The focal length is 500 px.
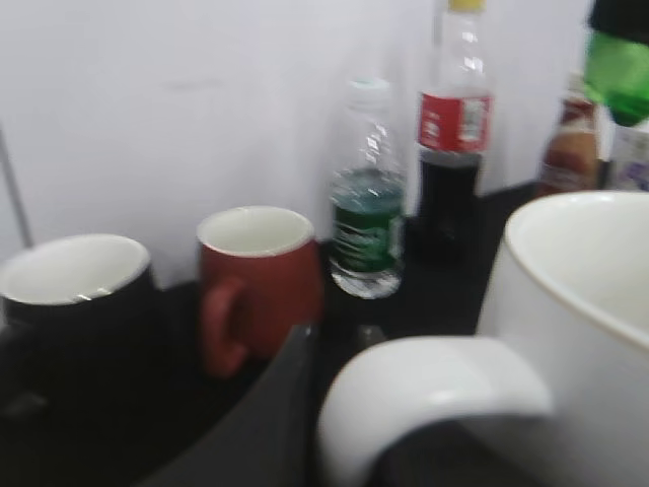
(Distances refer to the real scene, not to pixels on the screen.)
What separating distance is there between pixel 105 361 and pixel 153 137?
18.0 cm

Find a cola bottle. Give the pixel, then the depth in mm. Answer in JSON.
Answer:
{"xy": [452, 132], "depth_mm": 408}

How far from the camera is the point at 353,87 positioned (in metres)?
0.366

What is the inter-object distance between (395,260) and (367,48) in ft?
0.664

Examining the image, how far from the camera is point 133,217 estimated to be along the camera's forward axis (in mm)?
393

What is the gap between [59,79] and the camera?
335 millimetres

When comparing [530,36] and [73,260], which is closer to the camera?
[73,260]

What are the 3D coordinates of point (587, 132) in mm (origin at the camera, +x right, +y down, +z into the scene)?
(237, -85, 454)

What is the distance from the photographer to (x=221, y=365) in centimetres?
29.2

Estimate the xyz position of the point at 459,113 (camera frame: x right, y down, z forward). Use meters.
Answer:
(0.109, -0.092, 0.403)

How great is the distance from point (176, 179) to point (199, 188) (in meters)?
0.021

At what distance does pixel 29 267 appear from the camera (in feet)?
0.968

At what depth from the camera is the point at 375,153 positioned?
376 mm

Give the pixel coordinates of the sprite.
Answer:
(620, 65)

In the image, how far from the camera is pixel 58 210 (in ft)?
1.185

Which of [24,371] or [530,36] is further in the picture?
[530,36]

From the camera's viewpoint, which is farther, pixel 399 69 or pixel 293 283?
pixel 399 69

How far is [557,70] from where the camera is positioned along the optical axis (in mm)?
609

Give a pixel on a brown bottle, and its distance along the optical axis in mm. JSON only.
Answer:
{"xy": [568, 153], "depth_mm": 473}

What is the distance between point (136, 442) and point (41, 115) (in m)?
0.220
